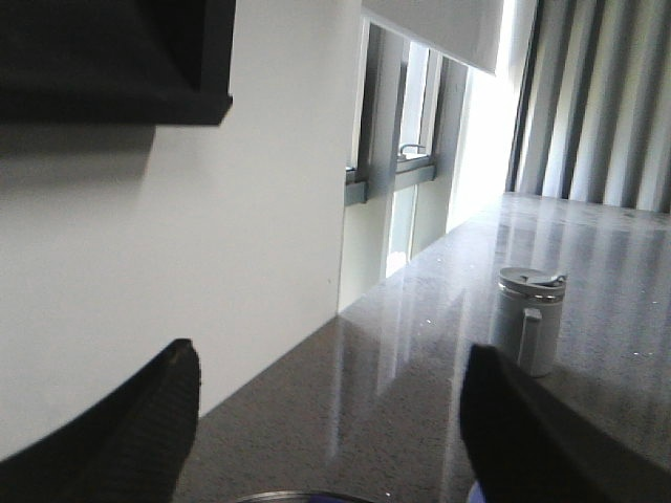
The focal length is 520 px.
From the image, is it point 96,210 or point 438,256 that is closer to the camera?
point 96,210

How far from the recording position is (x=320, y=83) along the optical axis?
2.105ft

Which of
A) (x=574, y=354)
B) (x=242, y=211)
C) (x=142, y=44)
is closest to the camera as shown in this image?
(x=142, y=44)

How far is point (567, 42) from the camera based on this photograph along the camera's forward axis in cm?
215.5

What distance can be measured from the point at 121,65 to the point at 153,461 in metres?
0.300

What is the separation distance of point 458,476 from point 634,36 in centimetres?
214.3

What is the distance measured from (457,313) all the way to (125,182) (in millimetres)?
614

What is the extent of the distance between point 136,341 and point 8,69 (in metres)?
0.252

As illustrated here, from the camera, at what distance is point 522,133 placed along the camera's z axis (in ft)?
7.460

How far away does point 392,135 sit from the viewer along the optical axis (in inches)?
62.81

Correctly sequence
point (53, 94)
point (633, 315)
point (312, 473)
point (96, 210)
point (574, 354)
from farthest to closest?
point (633, 315), point (574, 354), point (312, 473), point (96, 210), point (53, 94)

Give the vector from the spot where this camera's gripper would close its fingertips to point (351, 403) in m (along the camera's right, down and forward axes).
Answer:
(0.018, 0.162, 0.467)

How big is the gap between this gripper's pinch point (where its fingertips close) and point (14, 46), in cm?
25.2

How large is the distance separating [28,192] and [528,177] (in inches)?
87.84

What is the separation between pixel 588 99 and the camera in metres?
2.156

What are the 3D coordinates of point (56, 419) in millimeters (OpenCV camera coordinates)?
(-204, 138, 380)

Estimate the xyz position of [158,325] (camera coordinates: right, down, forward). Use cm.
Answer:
(-15.7, 8.4, 45.9)

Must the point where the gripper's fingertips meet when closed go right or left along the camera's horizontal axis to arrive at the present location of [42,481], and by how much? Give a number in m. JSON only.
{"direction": "left", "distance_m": 0.032}

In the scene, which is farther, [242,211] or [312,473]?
[242,211]

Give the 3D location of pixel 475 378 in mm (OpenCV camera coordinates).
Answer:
(27, 29, 101)

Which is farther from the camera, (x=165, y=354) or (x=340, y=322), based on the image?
(x=340, y=322)

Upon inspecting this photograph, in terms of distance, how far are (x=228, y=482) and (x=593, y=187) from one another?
7.019 ft

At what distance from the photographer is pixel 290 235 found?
0.643 m

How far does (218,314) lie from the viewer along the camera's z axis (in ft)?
1.763

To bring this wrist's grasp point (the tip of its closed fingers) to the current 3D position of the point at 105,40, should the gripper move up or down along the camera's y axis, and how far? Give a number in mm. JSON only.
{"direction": "up", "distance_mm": 148}

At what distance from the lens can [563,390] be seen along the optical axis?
0.651 m

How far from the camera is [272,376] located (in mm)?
621
